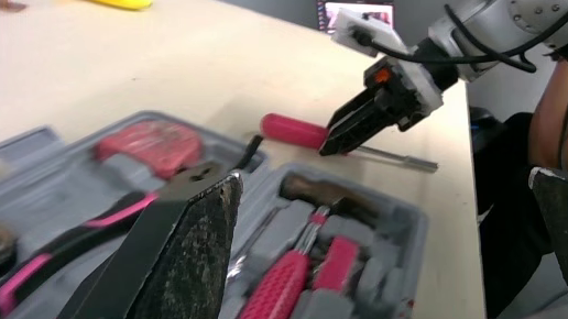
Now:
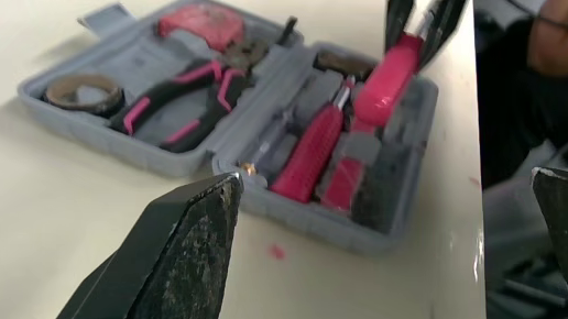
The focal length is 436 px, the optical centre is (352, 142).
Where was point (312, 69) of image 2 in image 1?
[275, 200]
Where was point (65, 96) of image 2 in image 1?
out of view
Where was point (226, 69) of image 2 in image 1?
hidden
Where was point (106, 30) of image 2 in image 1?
[25, 158]
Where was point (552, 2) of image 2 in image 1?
[550, 98]
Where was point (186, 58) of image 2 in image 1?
[120, 191]
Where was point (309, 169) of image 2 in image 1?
out of view
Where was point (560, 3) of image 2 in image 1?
[559, 99]
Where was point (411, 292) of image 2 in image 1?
out of view
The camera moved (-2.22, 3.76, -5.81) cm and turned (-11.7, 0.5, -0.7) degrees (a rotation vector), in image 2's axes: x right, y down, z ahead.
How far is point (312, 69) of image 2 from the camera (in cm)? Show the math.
Same point in image 1: (275, 200)
Lens distortion: small
With the camera's turn undone = (275, 200) rotated by (11.7, -0.5, 0.7) degrees = (271, 110)
Shift in x = 271 − 312 = -41 px
Pixels from centre = 271 − 352 = -81 px
Depth = (focal length × move right − pixels from centre × move ahead) / shift = (436 × (-2.22) − (-81) × (-5.81)) / (-41) = (-967.92 − 470.61) / (-41) = -1438.53 / (-41) = 35.1 cm
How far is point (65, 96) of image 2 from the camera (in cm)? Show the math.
Same point in image 1: out of view, so can't triangulate
Depth by eye ≈ 25.4 cm
